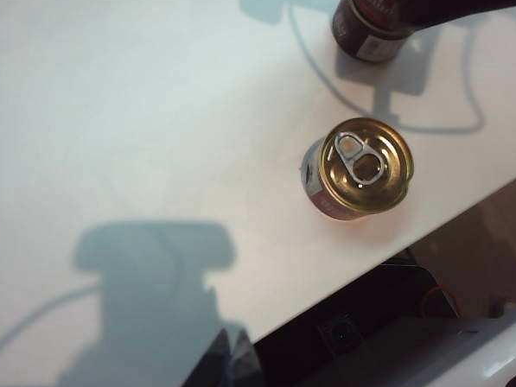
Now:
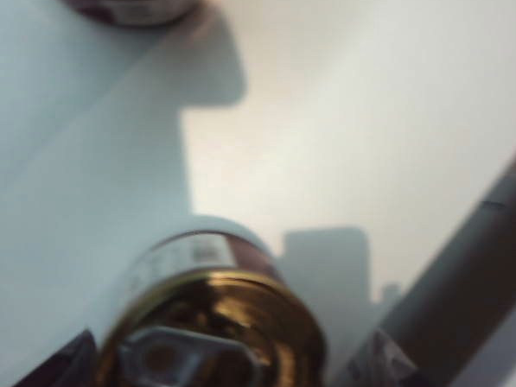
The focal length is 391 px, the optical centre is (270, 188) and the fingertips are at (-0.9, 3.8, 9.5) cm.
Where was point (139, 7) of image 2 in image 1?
[375, 44]
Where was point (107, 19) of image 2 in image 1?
[353, 53]
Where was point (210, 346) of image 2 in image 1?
[367, 149]
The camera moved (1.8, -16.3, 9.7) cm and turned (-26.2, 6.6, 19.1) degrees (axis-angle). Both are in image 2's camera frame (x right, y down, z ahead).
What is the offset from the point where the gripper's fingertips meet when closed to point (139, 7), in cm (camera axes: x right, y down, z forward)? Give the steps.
Match in image 1: (375, 44)
Lens distortion: small
With the camera's turn undone = (375, 44) rotated by (26.2, -6.6, -19.1) degrees = (250, -246)
Parallax in y = -246 - 7 = -253 px
Pixels from centre = -246 - 188 = -434 px
Depth = (focal length * move down - pixels from centre * move ahead) / parallax = (391 * (-16.3) - (-434) * 9.7) / (-253) = (-6373.3 - (-4209.8)) / (-253) = -2163.5 / (-253) = 8.6 cm
Right of the camera = (x - centre x) * depth / focal length = (139 - 270) * 8.6 / 391 = -2.9 cm
Down from the camera = (y - centre y) * depth / focal length = (7 - 188) * 8.6 / 391 = -4.0 cm
Offset = (right, down, depth) - fingertips = (-2.9, -4.0, 8.6) - (-0.9, 3.8, 9.5) = (-2.0, -7.8, -0.9) cm
Would the fingertips close on that exact spot? no
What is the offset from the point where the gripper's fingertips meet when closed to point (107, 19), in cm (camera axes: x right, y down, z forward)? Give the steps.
Match in image 1: (353, 53)
Lens distortion: small
With the camera's turn undone = (353, 53) rotated by (26.2, -6.6, -19.1) degrees = (226, -221)
Parallax in y = -221 - 19 = -240 px
Pixels from centre = -221 - 188 = -409 px
Depth = (focal length * move down - pixels from centre * move ahead) / parallax = (391 * (-16.3) - (-409) * 9.7) / (-240) = (-6373.3 - (-3967.3)) / (-240) = -2406 / (-240) = 10.0 cm
Right of the camera = (x - centre x) * depth / focal length = (107 - 270) * 10.0 / 391 = -4.2 cm
Down from the camera = (y - centre y) * depth / focal length = (19 - 188) * 10.0 / 391 = -4.3 cm
Offset = (right, down, depth) - fingertips = (-4.2, -4.3, 10.0) - (-0.9, 3.8, 9.5) = (-3.3, -8.1, 0.5) cm
Would the fingertips close on that exact spot? no
